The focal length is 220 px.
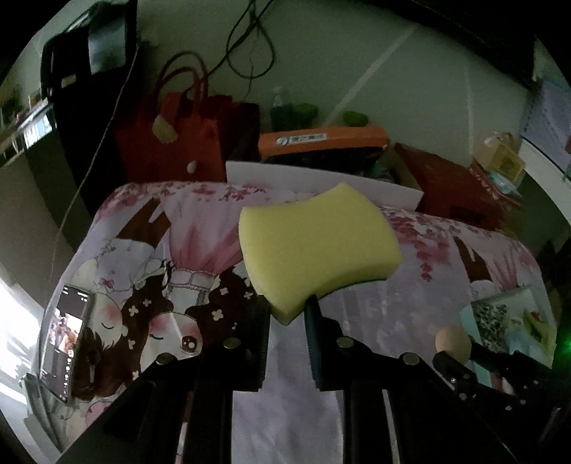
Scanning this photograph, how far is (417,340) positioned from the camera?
0.215 m

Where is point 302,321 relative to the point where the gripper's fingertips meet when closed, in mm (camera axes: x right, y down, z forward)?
(20, 47, 98)

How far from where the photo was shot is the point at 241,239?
128mm

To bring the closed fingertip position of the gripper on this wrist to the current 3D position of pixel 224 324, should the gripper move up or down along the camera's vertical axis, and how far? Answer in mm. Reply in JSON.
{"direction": "down", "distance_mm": 50}

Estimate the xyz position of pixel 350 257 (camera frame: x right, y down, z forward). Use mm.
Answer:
(38, 7, 121)

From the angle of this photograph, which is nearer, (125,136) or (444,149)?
(125,136)

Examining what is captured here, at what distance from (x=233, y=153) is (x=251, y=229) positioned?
13.98 inches

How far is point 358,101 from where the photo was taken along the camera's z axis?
522 mm

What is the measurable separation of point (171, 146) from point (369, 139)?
1.288 ft

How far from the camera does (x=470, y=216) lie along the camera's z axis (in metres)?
0.440

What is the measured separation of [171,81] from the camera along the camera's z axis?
47.6 cm

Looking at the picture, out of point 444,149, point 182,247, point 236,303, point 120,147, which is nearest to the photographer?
point 236,303

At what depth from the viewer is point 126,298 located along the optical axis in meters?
0.214

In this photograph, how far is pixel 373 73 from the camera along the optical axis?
0.447 m

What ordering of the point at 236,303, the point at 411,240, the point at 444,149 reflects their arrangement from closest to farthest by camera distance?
1. the point at 236,303
2. the point at 411,240
3. the point at 444,149

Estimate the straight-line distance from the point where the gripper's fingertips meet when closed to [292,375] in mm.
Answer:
109

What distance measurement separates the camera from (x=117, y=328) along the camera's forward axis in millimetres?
188

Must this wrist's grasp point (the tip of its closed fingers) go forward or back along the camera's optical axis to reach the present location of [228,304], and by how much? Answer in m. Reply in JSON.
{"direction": "forward", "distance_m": 0.105}

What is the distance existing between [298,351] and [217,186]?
12.64 inches

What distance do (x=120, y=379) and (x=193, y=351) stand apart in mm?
100

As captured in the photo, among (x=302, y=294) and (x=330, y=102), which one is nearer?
(x=302, y=294)

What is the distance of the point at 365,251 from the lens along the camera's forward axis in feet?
0.410

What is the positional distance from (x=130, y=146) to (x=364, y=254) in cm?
53.0

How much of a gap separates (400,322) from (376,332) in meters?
0.039

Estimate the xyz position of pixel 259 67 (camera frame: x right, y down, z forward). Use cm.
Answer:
(-7.2, -50.1, 46.5)

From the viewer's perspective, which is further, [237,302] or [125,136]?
[125,136]

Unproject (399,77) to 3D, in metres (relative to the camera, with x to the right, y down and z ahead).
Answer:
(0.338, -0.494, 0.436)
